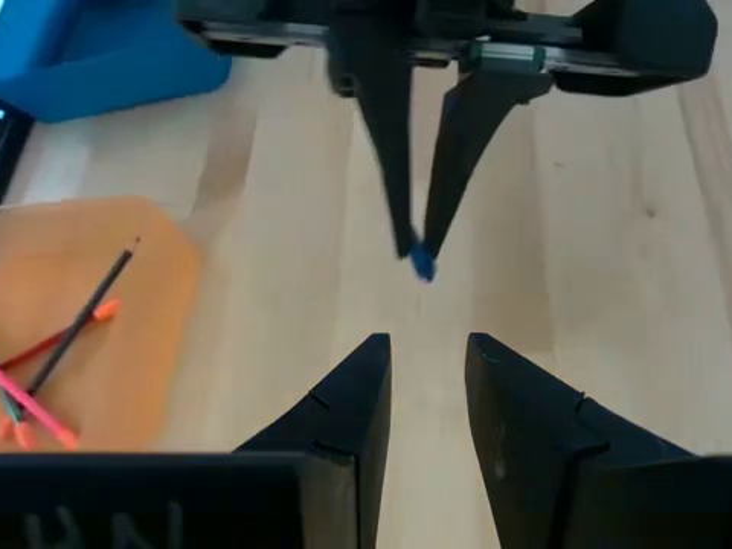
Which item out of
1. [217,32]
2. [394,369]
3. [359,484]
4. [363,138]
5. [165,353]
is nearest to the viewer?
[359,484]

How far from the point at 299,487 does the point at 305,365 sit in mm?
303

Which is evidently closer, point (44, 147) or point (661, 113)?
point (661, 113)

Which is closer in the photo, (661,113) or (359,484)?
(359,484)

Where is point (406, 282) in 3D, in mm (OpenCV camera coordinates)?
(28, 6, 337)

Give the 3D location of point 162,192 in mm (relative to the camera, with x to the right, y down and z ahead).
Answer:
(-182, -73, 448)

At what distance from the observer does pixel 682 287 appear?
27.9 cm

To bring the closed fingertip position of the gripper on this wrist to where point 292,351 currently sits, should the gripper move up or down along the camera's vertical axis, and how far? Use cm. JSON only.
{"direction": "down", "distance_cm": 3.3}

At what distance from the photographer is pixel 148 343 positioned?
0.35 metres

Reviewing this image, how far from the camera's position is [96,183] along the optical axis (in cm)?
48.1

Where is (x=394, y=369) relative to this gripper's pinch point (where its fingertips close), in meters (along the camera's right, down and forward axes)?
(0.004, 0.041, 0.207)

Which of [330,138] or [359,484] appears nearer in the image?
[359,484]

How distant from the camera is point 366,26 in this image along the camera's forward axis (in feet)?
0.55

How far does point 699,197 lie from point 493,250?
129 mm

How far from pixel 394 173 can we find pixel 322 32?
0.06 metres

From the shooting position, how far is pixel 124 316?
33.0 centimetres

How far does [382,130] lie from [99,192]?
39.2 cm

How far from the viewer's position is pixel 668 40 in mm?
162

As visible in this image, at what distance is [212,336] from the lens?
0.37 m

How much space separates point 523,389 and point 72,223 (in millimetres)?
432

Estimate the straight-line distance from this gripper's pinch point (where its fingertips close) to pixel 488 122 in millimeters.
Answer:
108

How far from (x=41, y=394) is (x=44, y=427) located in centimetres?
3.2

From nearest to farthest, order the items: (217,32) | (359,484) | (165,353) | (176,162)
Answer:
(359,484)
(217,32)
(165,353)
(176,162)

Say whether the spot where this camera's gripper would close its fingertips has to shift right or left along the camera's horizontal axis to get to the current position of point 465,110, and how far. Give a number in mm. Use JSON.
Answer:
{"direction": "right", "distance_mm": 22}

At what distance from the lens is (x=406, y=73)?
17.1cm

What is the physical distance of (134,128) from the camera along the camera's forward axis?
0.50 m

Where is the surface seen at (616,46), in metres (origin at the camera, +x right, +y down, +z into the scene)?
(0.084, -0.076, 0.162)
